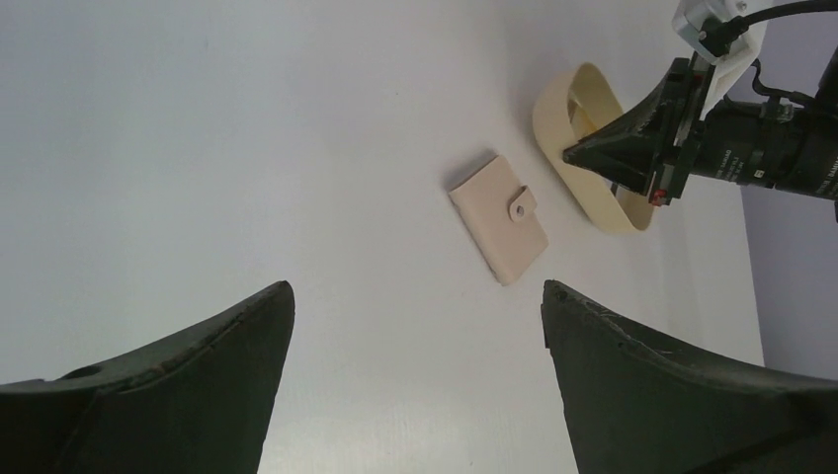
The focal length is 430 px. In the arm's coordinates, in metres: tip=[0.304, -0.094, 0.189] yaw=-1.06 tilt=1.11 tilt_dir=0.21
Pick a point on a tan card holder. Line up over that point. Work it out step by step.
Tan card holder: at (493, 201)
Going straight down, the gripper lands at: (288, 295)
Offset right in the image ~ 0.185 m
Offset up in the image ~ 0.088 m
Image right, in the arm's axes = (cos(yaw), sin(yaw)) = (cos(-1.06), sin(-1.06)) = (0.489, -0.872)
Image up, in the arm's axes = (-sin(yaw), cos(yaw)) = (0.872, 0.489)
Move = offset right * image right + offset up * image up = 0.185 * (0.489, -0.872) + 0.088 * (0.872, 0.489) = (0.167, -0.118) m
Goal = tip + move = (0.304, -0.094) + (0.167, -0.118) = (0.471, -0.212) m
Distance to move = sqrt(0.167**2 + (-0.118)**2) = 0.204 m
Lined up before moving (within 0.02 m)? 0.204 >= 0.02, so no
